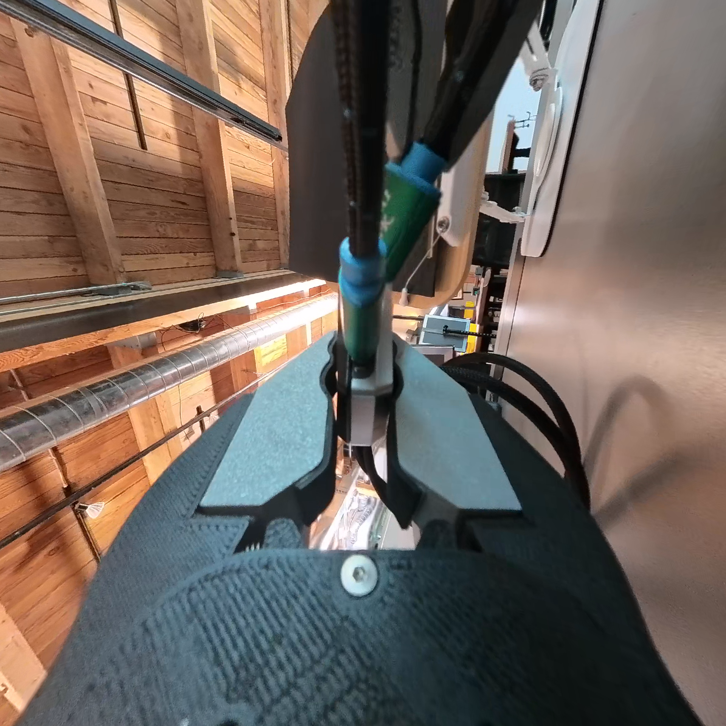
Say how far the switch near (367, 416) is from the spot at (654, 120). No need to be exact. 0.2 m
How far away does the switch near (367, 416) sit from the point where this was shot? No need to be exact. 0.1 m
Distance of the spot at (172, 225) from the lens? No need to be exact. 2.8 m
The spot at (19, 10) vs the spot at (82, 577): is the first one farther from the camera? (Y/N) N
